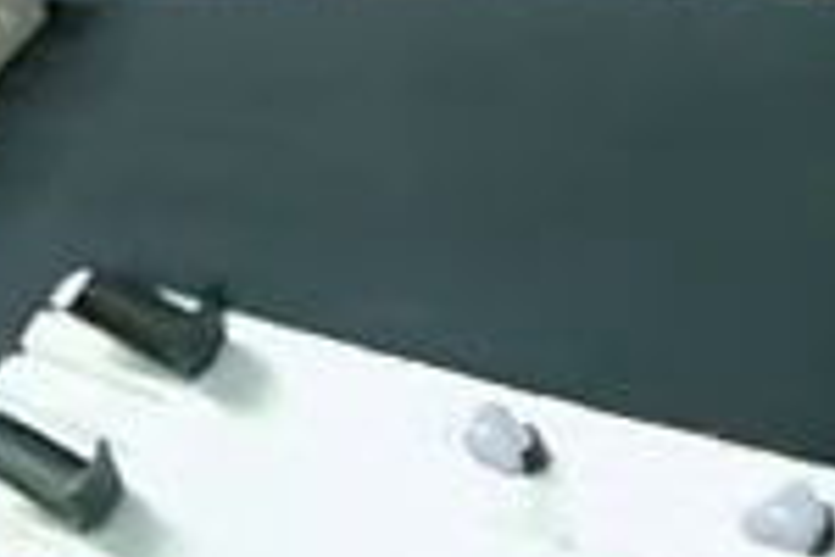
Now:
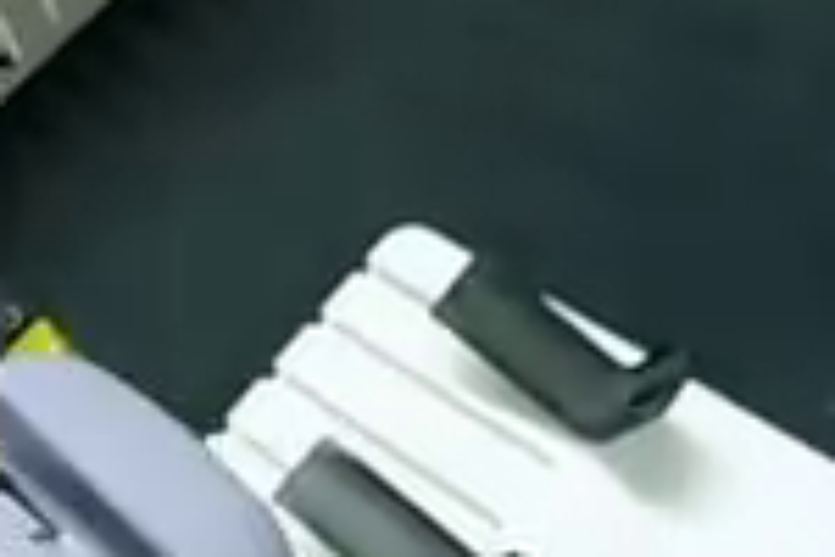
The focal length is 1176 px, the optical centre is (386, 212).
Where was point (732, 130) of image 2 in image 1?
[321, 145]
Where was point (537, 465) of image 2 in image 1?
[151, 403]
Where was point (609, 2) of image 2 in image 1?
[239, 83]
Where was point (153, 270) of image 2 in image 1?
out of view
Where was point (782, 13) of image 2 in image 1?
[368, 51]
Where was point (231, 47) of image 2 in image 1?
out of view
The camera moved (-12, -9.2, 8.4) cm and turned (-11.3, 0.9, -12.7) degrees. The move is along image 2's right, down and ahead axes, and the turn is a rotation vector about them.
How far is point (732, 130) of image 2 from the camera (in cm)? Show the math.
Match in image 1: (321, 145)
Lens distortion: too large to triangulate
Depth ≈ 34.5 cm
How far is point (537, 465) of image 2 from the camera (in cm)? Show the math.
Match in image 1: (151, 403)
Lens distortion: small
Without the rotation = (151, 403) rotated by (11.3, -0.9, 12.7) degrees = (123, 114)
Shift in x = 123 − 537 = -414 px
Pixels from centre = 123 − 386 = -263 px
Depth = (focal length × move right − pixels from centre × move ahead) ÷ shift = (1176 × (-12) − (-263) × 8.4) ÷ (-414) = (-14112 − (-2209.2)) ÷ (-414) = -11902.8 ÷ (-414) = 28.8 cm
